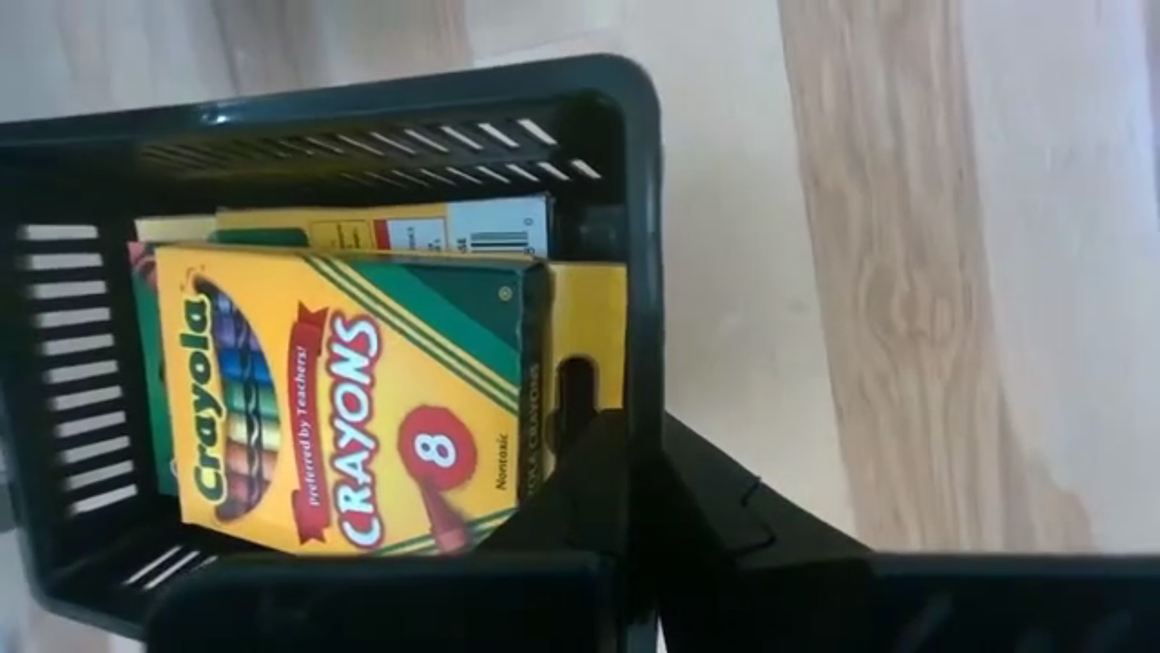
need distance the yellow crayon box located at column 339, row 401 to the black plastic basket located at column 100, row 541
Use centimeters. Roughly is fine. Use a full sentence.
From the yellow crayon box located at column 339, row 401 to the black plastic basket located at column 100, row 541 it is 9 cm.
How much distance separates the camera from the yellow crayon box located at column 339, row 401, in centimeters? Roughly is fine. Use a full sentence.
Relative to the camera, the yellow crayon box located at column 339, row 401 sits at a depth of 13 cm.
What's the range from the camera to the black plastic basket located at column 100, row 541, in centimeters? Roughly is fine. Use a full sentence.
Seen from the camera, the black plastic basket located at column 100, row 541 lies at a depth of 15 cm.
